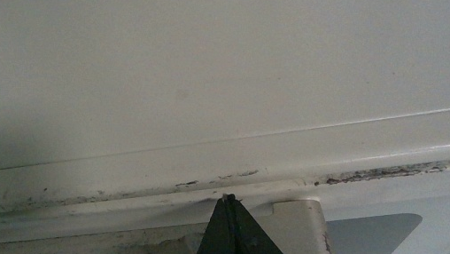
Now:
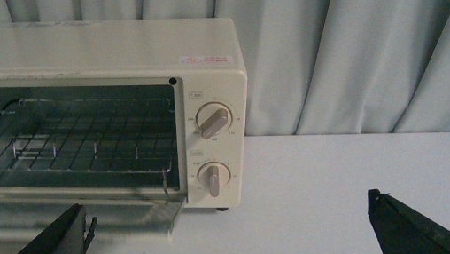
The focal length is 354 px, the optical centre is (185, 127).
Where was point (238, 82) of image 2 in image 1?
out of view
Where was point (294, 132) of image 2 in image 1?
out of view
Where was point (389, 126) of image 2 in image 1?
out of view
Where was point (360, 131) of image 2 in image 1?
out of view
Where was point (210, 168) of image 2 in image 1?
out of view
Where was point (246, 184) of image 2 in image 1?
out of view
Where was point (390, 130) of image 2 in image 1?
out of view
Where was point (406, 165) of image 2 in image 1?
out of view
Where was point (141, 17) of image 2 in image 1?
out of view
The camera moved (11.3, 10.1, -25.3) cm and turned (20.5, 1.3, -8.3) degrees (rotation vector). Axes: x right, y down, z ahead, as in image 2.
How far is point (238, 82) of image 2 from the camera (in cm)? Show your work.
Match in image 1: out of view, so can't triangulate
Estimated depth ~ 31.6 cm
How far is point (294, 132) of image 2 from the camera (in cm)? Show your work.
Match in image 1: out of view, so can't triangulate
Estimated depth ~ 57.6 cm
